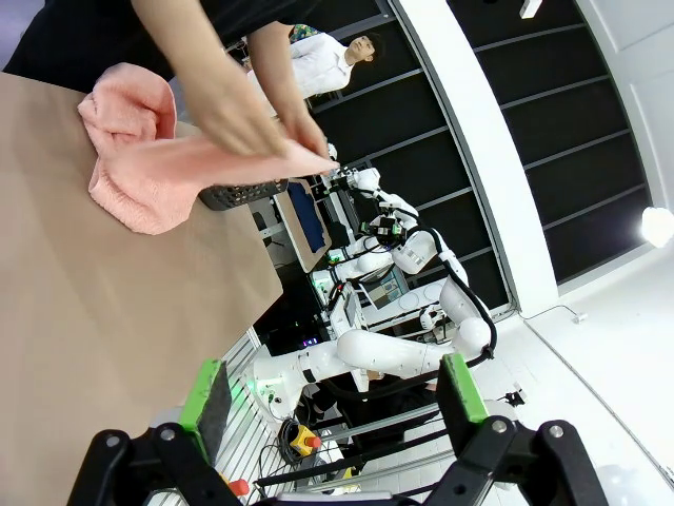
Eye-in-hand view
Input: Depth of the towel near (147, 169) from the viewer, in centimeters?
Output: 57.2 cm
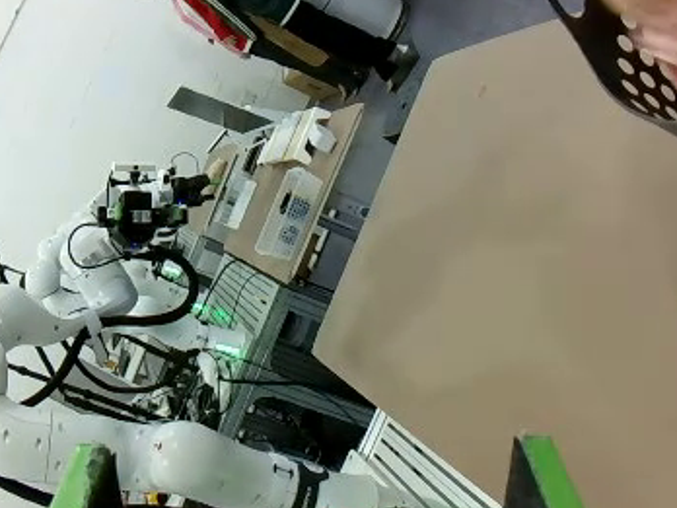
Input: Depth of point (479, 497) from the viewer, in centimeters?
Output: 89.9 cm
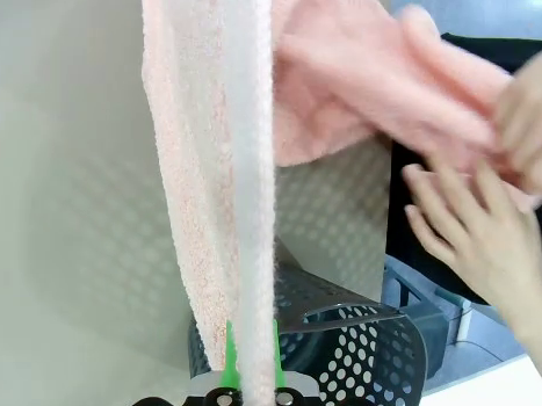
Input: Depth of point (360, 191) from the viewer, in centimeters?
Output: 54.6 cm
